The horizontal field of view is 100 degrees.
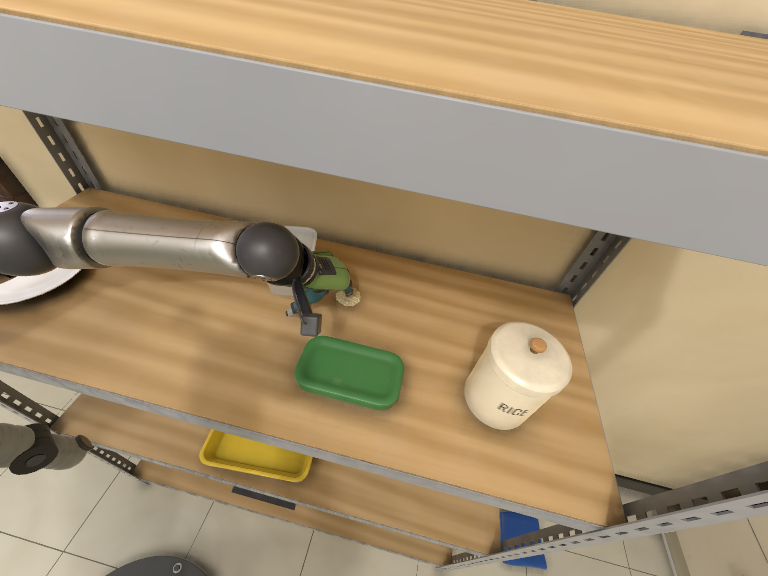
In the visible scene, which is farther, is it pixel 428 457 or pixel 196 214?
pixel 196 214

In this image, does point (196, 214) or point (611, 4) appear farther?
point (196, 214)

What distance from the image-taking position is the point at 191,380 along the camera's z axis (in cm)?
50.9

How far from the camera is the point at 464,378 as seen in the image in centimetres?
56.1

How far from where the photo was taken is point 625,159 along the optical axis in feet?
0.39

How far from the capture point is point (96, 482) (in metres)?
1.25

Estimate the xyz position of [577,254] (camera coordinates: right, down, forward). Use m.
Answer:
(0.402, -0.070, 0.677)

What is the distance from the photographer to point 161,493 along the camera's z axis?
1247mm

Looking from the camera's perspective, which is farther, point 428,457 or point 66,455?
point 428,457

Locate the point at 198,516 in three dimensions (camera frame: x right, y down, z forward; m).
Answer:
(-0.690, 0.850, 1.212)

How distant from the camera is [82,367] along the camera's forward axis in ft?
1.66

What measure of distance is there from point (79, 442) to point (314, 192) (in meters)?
0.62

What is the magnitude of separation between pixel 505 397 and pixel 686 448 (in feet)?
3.85

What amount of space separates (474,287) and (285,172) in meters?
0.47

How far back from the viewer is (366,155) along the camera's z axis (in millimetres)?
140

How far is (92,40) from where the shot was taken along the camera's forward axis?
130 millimetres

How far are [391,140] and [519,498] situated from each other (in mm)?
502

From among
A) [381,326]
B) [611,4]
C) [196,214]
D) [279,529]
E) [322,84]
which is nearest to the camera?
[322,84]

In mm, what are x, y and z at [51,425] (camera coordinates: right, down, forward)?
(-881, 364, 863)

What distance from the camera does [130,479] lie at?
126.7 cm

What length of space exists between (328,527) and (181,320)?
0.99 m

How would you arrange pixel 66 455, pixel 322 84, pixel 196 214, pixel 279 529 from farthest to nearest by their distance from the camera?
pixel 279 529, pixel 196 214, pixel 66 455, pixel 322 84

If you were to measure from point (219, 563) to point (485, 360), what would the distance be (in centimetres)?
129.8
